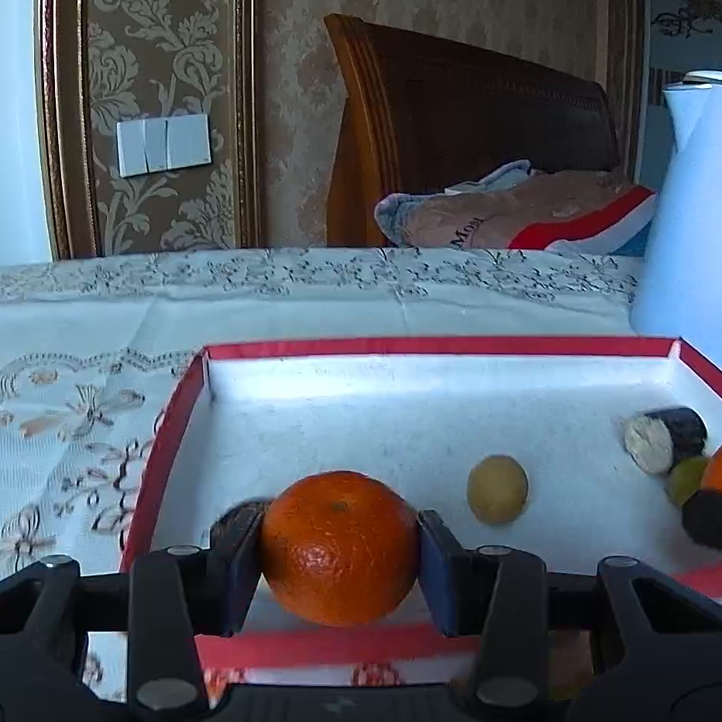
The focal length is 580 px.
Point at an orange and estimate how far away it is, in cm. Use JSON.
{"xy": [337, 544], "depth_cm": 13.0}
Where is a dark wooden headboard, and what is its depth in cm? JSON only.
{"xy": [436, 115], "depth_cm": 128.4}
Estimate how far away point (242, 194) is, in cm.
103.3
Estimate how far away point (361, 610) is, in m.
0.13
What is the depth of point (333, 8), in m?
1.08
